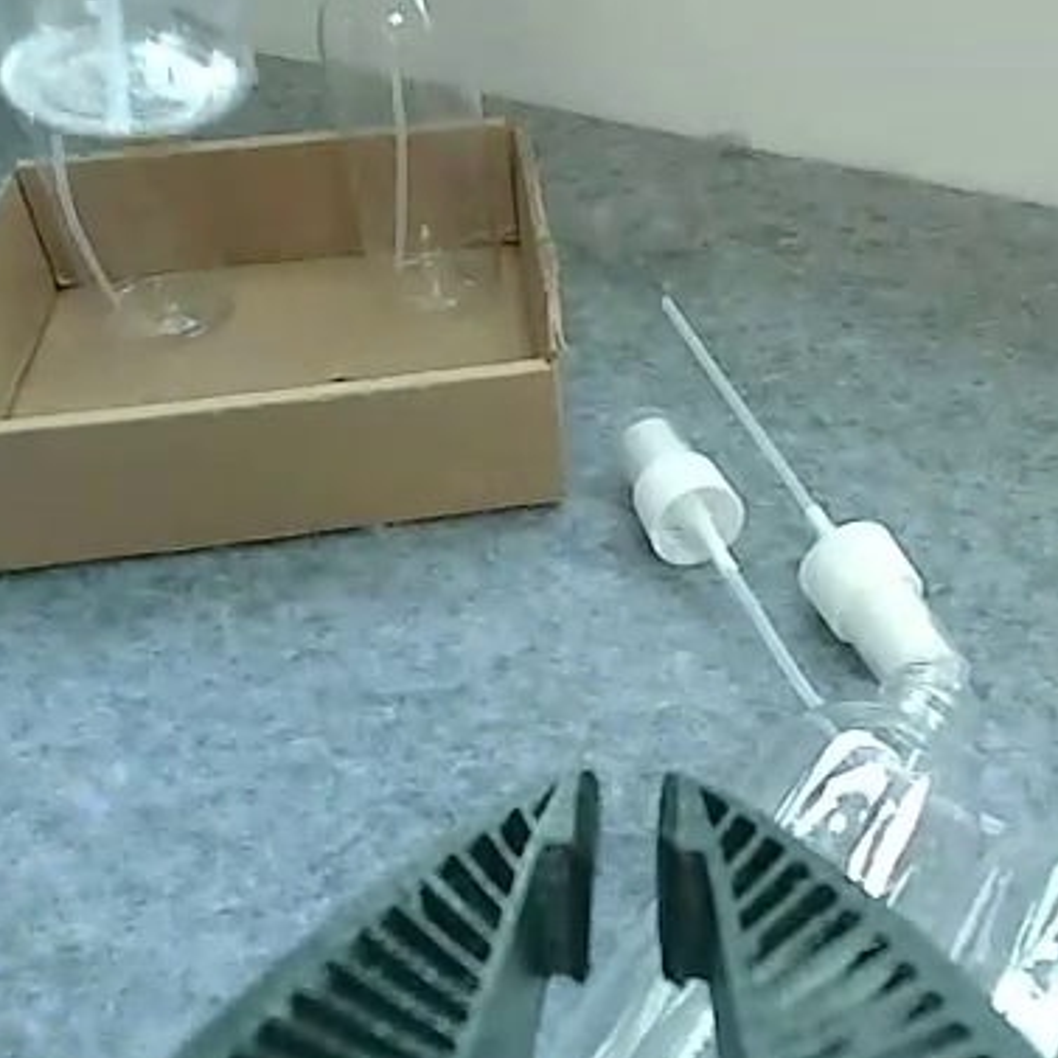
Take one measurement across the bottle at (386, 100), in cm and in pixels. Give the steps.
Physical span ≈ 4.0 cm
Opposite edges: (331, 113), (471, 81)
Span in pixels = sqrt((471 - 331)^2 + (113 - 81)^2) = 144 px
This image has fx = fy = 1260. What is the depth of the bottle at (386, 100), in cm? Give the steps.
Distance = focal length * physical span / span in pixels = 1260 * 4.0 / 144 = 35.0 cm
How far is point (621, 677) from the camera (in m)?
0.273
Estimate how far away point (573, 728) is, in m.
0.261
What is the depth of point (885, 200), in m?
0.441
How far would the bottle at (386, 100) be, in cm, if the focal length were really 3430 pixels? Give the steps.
Distance = focal length * physical span / span in pixels = 3430 * 4.0 / 144 = 95.3 cm
